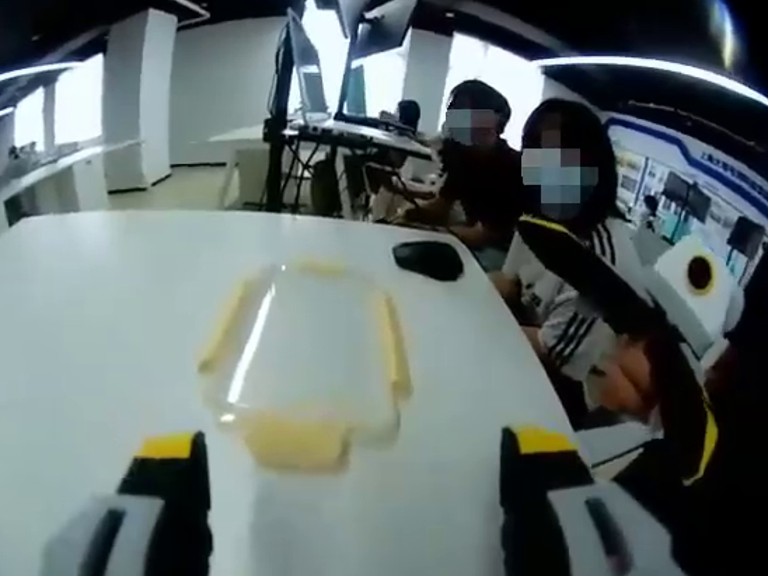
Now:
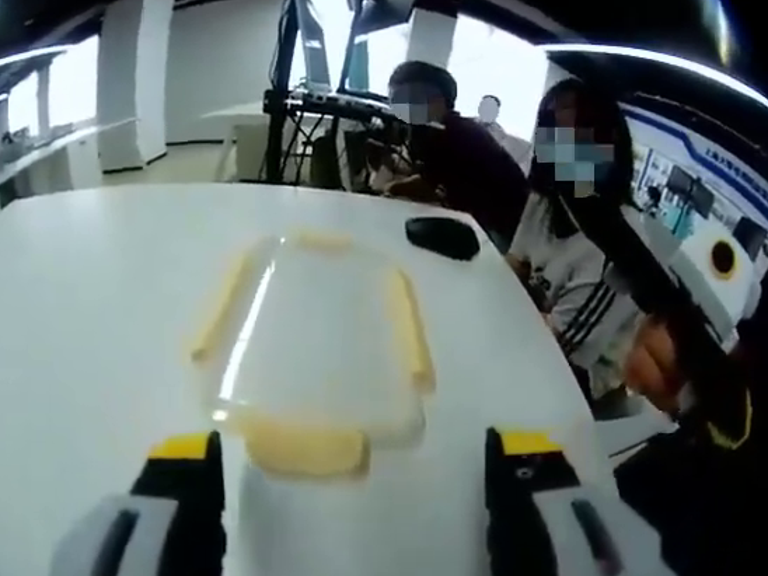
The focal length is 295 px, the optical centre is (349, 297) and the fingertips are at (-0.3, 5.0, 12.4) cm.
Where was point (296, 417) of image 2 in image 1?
[290, 419]
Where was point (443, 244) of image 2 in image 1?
[430, 267]
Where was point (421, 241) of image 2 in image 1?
[408, 265]
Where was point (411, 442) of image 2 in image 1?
[387, 441]
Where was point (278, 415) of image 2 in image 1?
[275, 417]
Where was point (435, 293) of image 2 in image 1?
[420, 313]
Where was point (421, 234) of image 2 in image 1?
[408, 258]
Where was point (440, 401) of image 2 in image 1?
[417, 406]
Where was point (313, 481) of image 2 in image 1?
[301, 473]
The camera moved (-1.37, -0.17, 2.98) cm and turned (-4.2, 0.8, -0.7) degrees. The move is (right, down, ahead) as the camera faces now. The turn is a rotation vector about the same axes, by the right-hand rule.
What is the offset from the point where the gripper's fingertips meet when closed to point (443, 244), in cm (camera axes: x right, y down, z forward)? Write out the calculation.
In image 1: (430, 267)
Lens distortion: too large to triangulate
Estimated depth ≈ 32.9 cm
Right of the camera ≈ 11.0 cm
Down from the camera ≈ -6.2 cm
From the fingertips = (right, down, depth) - fingertips = (11.0, -6.2, 32.9) - (-0.3, 5.0, 12.4) = (11.3, -11.2, 20.5) cm
Would closing now pinch that exact spot? no
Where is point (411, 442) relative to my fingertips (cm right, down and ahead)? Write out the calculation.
In image 1: (387, 441)
Lens distortion: too large to triangulate
Estimated depth ≈ 15.7 cm
Right of the camera ≈ 3.7 cm
Down from the camera ≈ 8.6 cm
From the fingertips = (right, down, depth) - fingertips = (3.7, 8.6, 15.7) - (-0.3, 5.0, 12.4) = (4.0, 3.6, 3.3) cm
Would closing now pinch that exact spot? no
